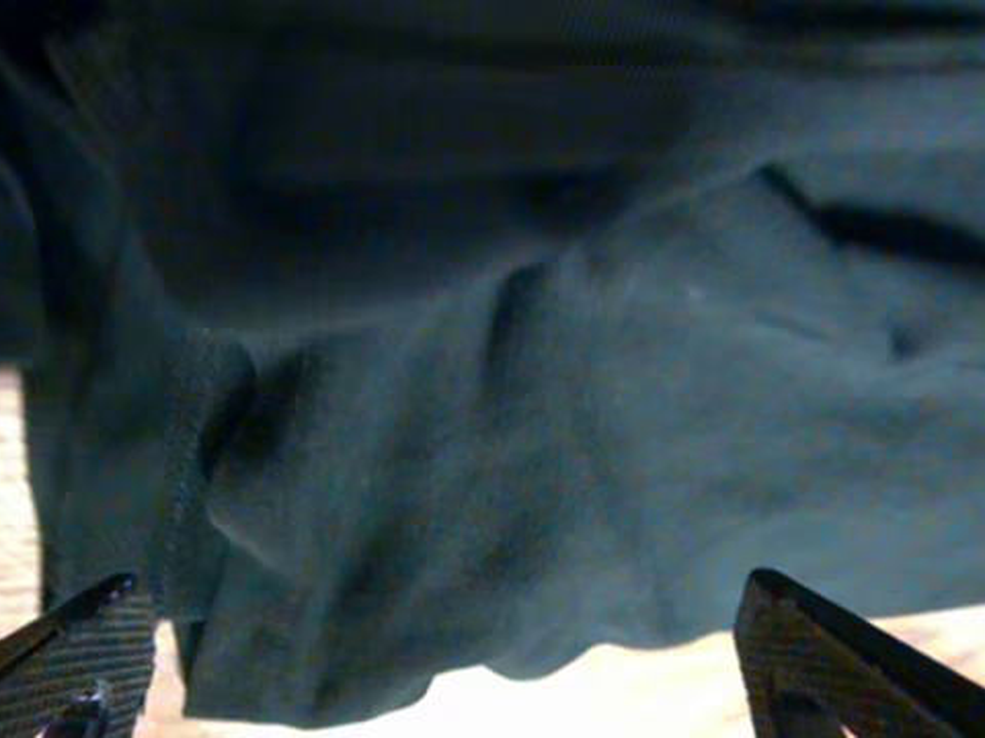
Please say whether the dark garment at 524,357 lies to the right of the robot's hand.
Yes.
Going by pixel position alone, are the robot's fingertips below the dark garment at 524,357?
Yes.
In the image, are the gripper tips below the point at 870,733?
No.
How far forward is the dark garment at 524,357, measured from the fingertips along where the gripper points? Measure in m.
Approximately 0.050 m.
